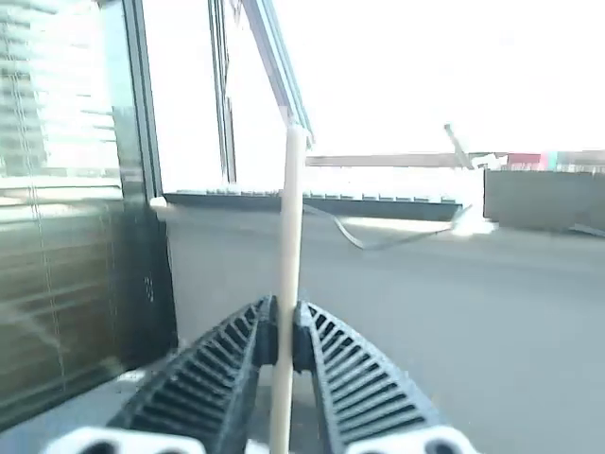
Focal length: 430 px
Which is nearer to the camera, would you say: pixel (541, 224) or pixel (210, 92)? pixel (541, 224)
Range to pixel (177, 122)? Use metres. 0.774
Depth estimate for pixel (579, 267), please. Use metres. 0.378
Which object has the greater depth, pixel (5, 52) or pixel (386, 136)? pixel (386, 136)
For this image, determine the depth of pixel (553, 44). Use metres. 0.670
